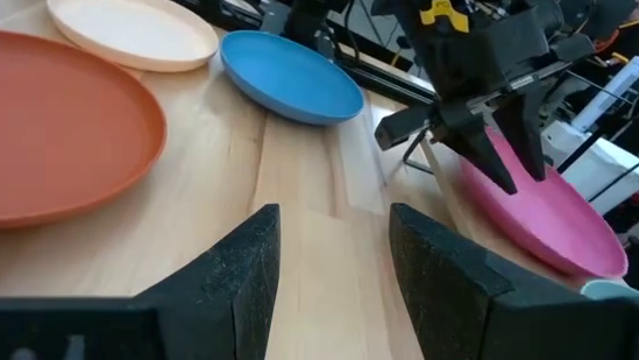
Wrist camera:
Suppose the magenta plate located at (549,214) gets bumped leftward in the photo. Does that move it toward the centre?
yes
Relative to the magenta plate located at (549,214), is the camera's pointing error a rightward one?
no
